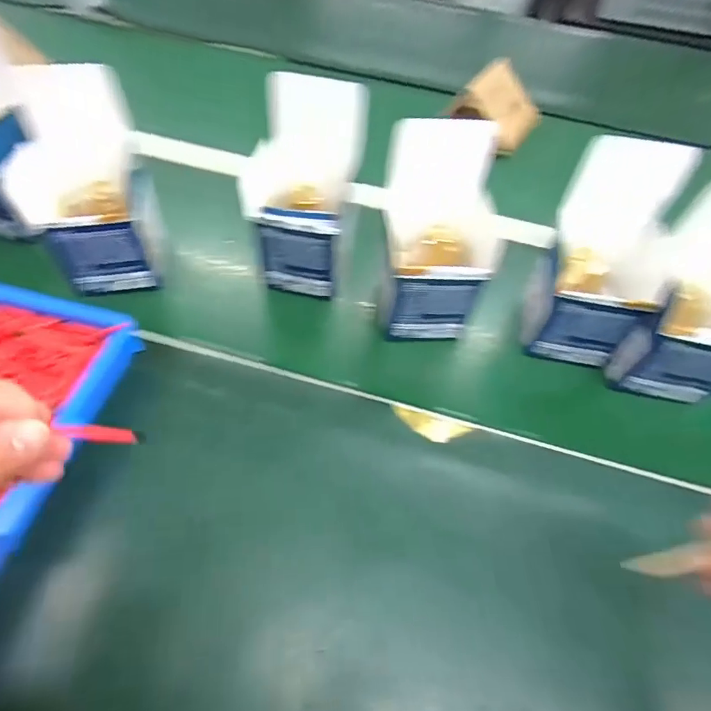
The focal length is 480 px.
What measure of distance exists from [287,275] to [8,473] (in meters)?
0.324

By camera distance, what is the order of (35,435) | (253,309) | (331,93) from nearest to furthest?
(35,435) < (331,93) < (253,309)

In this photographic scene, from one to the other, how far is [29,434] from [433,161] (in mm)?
380

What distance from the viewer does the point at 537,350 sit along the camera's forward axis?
0.479 metres

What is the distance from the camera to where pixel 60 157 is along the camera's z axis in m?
0.439

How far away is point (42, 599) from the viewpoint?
1.179 ft

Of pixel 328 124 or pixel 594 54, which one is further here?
pixel 594 54

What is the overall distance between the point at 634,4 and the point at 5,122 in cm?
190.4

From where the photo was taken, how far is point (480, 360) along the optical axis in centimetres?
53.3

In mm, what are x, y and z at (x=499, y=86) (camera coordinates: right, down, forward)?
(187, -351, 626)

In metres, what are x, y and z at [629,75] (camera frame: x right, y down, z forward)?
(0.556, -0.568, 0.974)

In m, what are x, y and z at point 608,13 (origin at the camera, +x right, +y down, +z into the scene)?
(0.846, -1.141, 1.604)

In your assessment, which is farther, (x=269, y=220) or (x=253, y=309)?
(x=253, y=309)

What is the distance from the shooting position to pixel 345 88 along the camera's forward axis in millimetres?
411

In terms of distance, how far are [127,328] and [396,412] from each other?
250mm

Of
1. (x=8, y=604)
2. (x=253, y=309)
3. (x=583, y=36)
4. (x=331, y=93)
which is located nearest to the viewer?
(x=8, y=604)

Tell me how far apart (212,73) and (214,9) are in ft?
0.433

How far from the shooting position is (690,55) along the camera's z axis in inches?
37.59

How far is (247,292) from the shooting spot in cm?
55.0

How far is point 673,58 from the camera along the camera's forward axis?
37.71 inches

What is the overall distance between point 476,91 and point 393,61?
0.316 meters

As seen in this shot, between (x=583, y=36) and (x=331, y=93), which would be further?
(x=583, y=36)

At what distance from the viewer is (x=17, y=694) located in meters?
0.329
